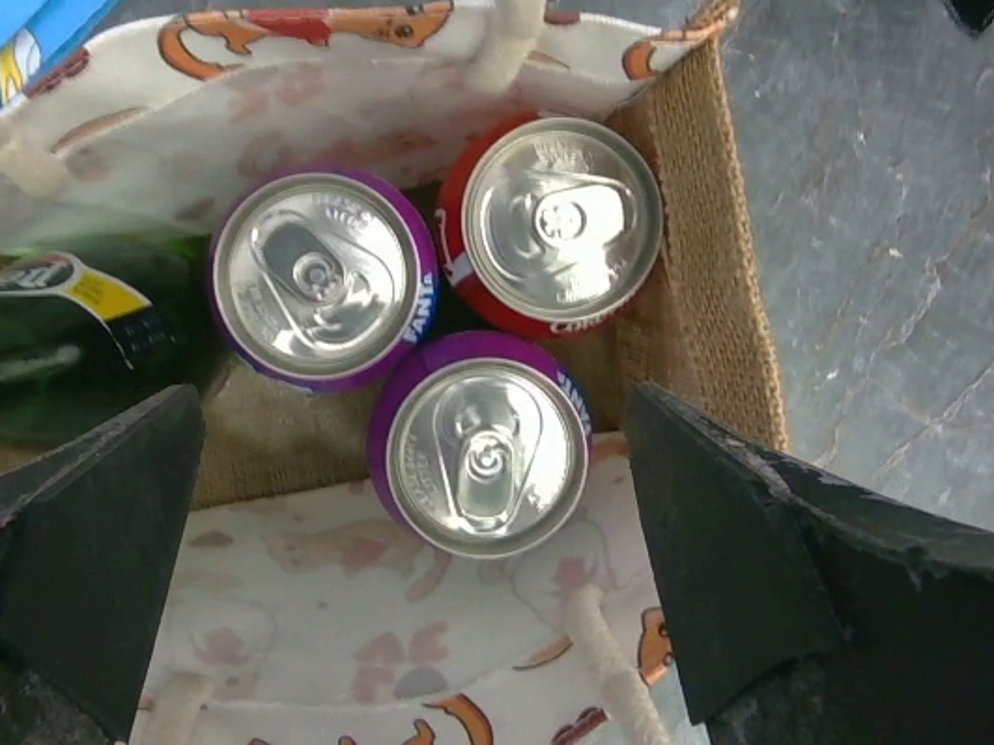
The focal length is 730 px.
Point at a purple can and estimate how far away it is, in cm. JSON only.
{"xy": [324, 264], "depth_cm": 19.3}
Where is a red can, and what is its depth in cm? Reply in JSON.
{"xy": [548, 215], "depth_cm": 19.3}
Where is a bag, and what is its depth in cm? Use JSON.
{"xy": [320, 628], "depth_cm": 22.6}
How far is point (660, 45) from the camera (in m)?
0.160
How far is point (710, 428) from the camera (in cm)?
11.3
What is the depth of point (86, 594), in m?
0.097
